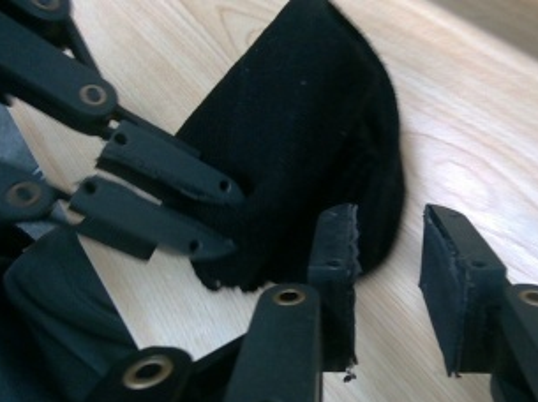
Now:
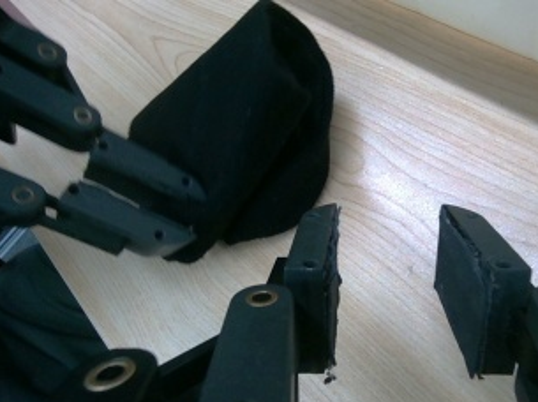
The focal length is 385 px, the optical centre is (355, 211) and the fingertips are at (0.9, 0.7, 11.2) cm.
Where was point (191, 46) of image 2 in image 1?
[266, 23]
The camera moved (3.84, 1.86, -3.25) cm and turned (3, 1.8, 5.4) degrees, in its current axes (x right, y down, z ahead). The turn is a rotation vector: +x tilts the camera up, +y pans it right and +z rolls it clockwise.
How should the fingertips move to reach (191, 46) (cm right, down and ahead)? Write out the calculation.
Same point in image 1: (266, 23)
Lens distortion: small
With the camera's turn undone = (266, 23) rotated by (-3, -1.8, -5.4) degrees = (239, 55)
Parallax in x = 239 - 191 = 48 px
Pixels from centre = 239 - 355 = -116 px
Depth = (focal length · move right - pixels from centre · move ahead) / parallax = (385 · 3.84 - (-116) · (-3.25)) / 48 = (1478.4 - 377) / 48 = 1101.4 / 48 = 22.9 cm
Right of the camera ≈ -9.9 cm
Down from the camera ≈ -9.9 cm
Offset = (right, down, depth) - fingertips = (-9.9, -9.9, 22.9) - (0.9, 0.7, 11.2) = (-10.8, -10.6, 11.7) cm
Between the fingers? no
